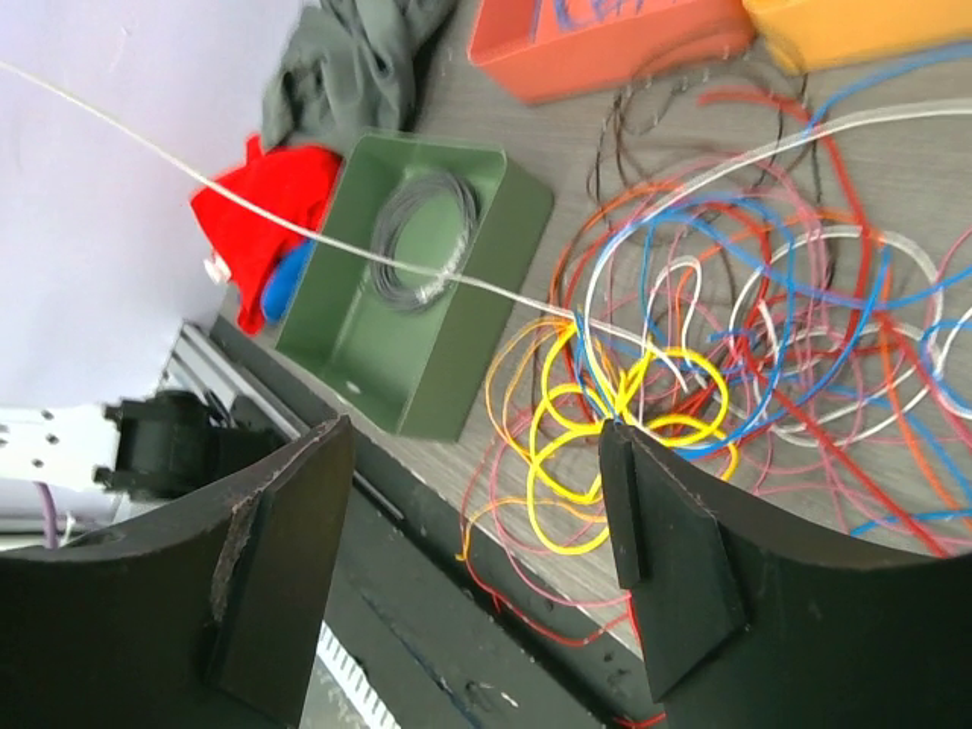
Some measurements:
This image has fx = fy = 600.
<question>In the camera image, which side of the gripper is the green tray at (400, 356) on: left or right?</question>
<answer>left</answer>
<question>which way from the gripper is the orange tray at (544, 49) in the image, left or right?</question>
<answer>right</answer>
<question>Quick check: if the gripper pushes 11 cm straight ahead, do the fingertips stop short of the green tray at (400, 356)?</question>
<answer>Yes.</answer>
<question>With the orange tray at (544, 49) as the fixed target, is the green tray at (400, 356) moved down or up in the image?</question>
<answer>up</answer>
